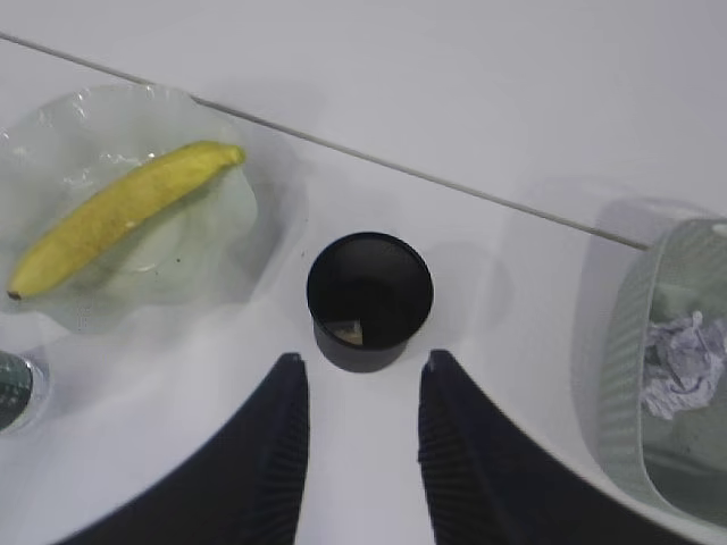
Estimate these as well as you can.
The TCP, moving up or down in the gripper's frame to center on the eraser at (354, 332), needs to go 165 mm down.
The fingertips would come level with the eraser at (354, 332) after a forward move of 271 mm.
